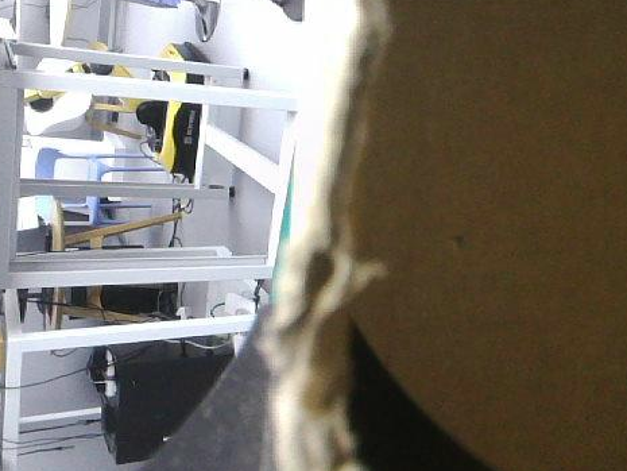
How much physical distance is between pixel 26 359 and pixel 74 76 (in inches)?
39.73

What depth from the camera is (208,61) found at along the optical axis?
3508 millimetres

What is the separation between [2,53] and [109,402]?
127.5cm

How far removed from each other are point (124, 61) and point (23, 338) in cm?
142.2

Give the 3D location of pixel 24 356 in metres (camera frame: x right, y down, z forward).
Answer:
(-0.948, 0.396, 2.232)

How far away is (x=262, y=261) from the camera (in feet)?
8.372

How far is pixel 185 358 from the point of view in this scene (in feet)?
8.011

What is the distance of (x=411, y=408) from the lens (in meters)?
0.084

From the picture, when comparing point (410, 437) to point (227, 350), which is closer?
point (410, 437)

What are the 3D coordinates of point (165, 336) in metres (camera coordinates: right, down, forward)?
(-0.500, 0.339, 2.282)

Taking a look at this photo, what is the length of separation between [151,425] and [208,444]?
2.494 m

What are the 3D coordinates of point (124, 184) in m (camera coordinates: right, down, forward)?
(-0.971, -0.264, 3.402)

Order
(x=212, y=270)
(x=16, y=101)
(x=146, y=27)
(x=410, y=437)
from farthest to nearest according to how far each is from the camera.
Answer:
1. (x=146, y=27)
2. (x=212, y=270)
3. (x=16, y=101)
4. (x=410, y=437)

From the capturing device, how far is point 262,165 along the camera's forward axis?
2.677 metres

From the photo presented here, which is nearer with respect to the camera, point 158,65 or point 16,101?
point 16,101

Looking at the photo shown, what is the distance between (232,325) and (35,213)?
5.197 ft

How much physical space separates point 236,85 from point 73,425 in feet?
5.362

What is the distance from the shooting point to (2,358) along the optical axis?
2010mm

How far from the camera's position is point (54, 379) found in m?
2.600

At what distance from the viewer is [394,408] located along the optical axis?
3.29 inches

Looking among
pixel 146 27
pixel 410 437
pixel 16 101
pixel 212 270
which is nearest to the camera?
pixel 410 437

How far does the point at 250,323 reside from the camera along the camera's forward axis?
8.166 feet

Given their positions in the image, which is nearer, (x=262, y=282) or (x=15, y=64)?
(x=15, y=64)
